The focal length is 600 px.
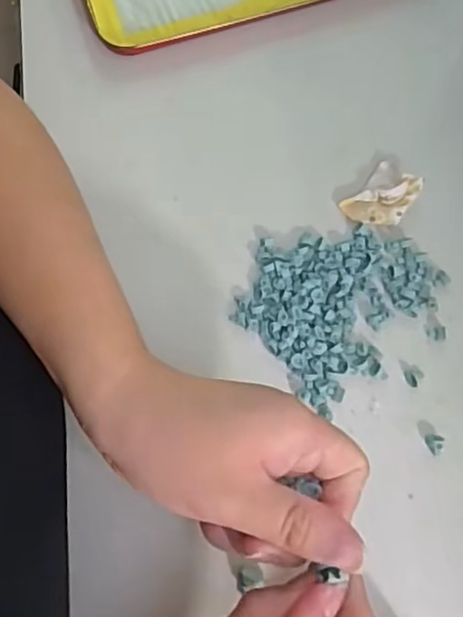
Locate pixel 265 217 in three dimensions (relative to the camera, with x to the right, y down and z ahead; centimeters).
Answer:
(2.0, -5.5, 36.2)

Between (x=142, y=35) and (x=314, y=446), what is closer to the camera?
(x=314, y=446)

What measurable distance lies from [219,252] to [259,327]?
0.049 metres

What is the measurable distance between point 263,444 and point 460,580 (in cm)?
15.9

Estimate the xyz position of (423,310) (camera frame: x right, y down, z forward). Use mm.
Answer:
(106, -1, 359)

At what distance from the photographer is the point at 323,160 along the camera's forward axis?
14.58 inches

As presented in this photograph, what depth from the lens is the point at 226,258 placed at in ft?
1.175

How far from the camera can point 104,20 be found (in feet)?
1.205

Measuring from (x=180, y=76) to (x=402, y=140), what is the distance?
14.5 cm

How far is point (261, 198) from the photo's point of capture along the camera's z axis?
0.364 metres

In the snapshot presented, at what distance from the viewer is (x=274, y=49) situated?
379 millimetres

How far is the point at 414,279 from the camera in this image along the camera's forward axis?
0.360 m

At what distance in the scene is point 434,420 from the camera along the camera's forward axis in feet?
1.161

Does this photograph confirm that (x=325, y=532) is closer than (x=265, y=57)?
Yes

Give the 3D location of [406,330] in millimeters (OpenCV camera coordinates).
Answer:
(96, 10, 357)

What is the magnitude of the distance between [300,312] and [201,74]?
0.165 metres

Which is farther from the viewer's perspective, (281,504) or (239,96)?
(239,96)

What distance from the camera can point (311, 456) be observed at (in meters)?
0.262

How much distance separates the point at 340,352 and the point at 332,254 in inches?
2.15

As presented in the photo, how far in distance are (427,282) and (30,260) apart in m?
0.221

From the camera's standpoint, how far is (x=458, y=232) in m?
0.367
